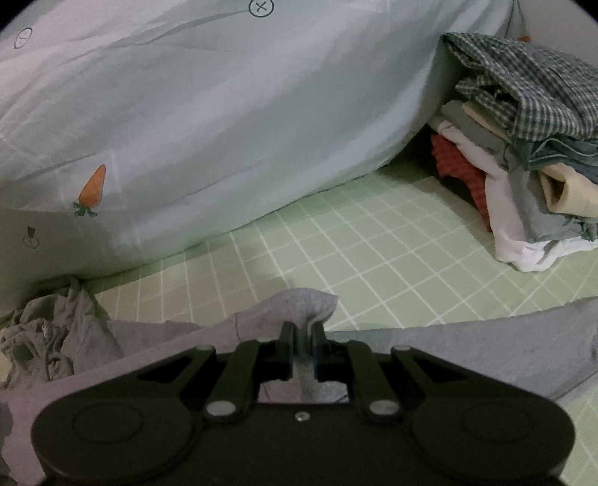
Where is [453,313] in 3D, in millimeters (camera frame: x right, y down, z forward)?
(149, 54, 244)

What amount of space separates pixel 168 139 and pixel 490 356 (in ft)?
1.243

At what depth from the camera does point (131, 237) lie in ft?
1.006

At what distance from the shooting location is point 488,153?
0.295 m

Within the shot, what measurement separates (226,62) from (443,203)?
0.352 metres

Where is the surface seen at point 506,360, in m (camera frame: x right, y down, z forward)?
(0.186, 0.092, 0.193)

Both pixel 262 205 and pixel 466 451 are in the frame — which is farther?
pixel 262 205

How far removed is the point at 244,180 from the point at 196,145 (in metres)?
0.080

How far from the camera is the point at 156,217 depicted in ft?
1.002

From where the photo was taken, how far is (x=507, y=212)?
266 millimetres

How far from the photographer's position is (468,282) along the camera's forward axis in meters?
0.268

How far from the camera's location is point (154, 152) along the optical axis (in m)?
0.247

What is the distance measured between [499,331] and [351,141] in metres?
0.300

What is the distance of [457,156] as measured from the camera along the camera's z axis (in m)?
0.362

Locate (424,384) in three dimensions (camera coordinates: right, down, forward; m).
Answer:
(0.031, 0.032, 0.062)

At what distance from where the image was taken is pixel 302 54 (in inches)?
9.50

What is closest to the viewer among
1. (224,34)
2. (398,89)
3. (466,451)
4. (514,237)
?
(466,451)

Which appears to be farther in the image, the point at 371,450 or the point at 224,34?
the point at 224,34

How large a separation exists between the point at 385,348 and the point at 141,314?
0.281 metres

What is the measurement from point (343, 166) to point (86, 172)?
33.7cm

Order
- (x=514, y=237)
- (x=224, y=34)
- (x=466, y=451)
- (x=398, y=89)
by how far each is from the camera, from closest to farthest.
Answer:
(x=466, y=451) < (x=224, y=34) < (x=514, y=237) < (x=398, y=89)

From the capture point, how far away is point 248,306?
289 millimetres
